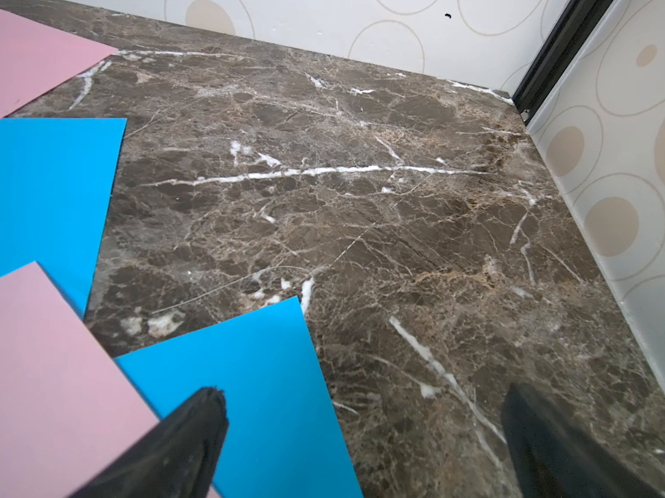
Move the end effector until it points at the pink paper at pixel (25, 71) — how far in each direction, sideways and vertical?
1) right: 0.28 m / up: 0.09 m
2) left: 0.28 m / up: 0.09 m
3) left: 0.28 m / down: 0.09 m
4) right: 0.28 m / down: 0.09 m
Answer:
2) left: 0.28 m / up: 0.09 m
left or right of the gripper, the blue paper at pixel (252, 357)?
1) right
2) left
Answer:
2) left
How far forward until the jaws are level with the blue paper at pixel (252, 357)?
1) 0.05 m
2) 0.02 m
3) 0.01 m
Answer:
1) 0.05 m
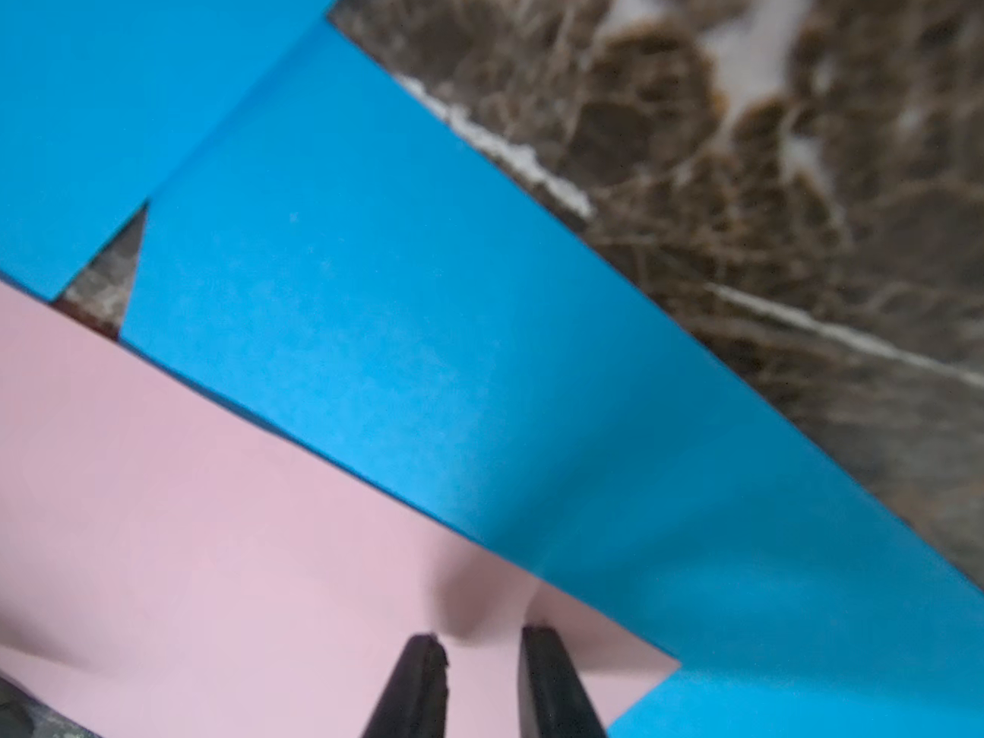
Move the end effector until it points at the blue paper at pixel (0, 68) — how far in each direction, sideways and vertical?
1) right: 0.06 m / down: 0.09 m
2) right: 0.06 m / up: 0.09 m
3) left: 0.06 m / up: 0.09 m
4) left: 0.06 m / down: 0.09 m
Answer:
3) left: 0.06 m / up: 0.09 m
left or right of the gripper, the pink paper at pixel (152, 562)?
1) left
2) right
Answer:
1) left
How far forward until the jaws are level with the pink paper at pixel (152, 562)? Round it.
Answer:
0.02 m
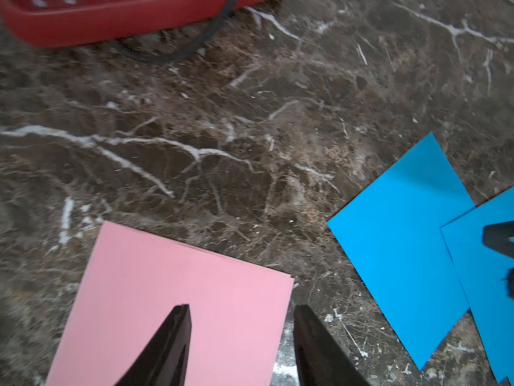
left or right of the gripper, the pink paper at pixel (148, 274)?
1) left
2) right
Answer:
1) left
How far forward until the jaws are level with the pink paper at pixel (148, 274)?
1) 0.09 m
2) 0.44 m
3) 0.15 m
4) 0.25 m
Answer:
1) 0.09 m
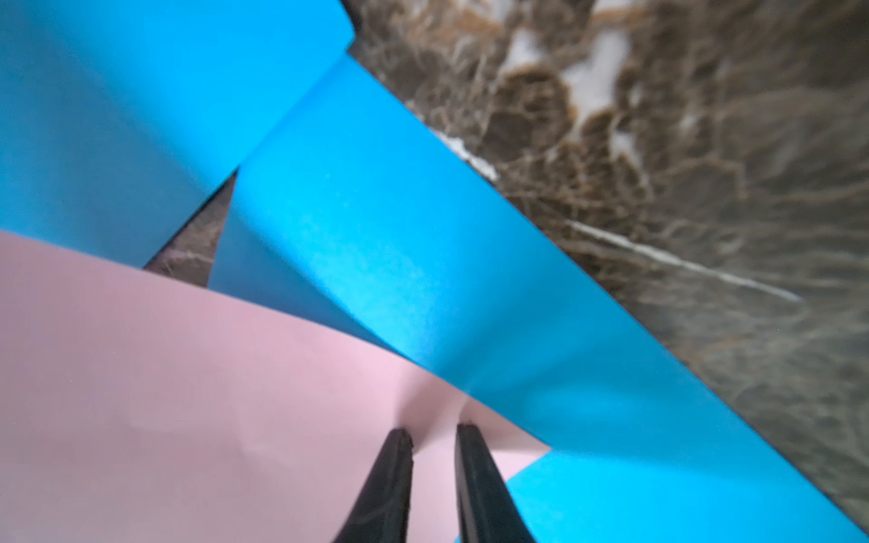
left or right of the gripper, the blue paper at pixel (372, 240)?
1) right
2) left
Answer:
2) left
